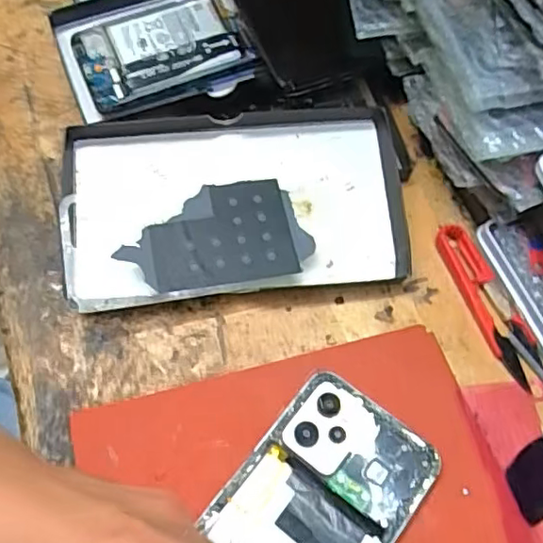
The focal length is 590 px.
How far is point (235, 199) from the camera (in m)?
0.337
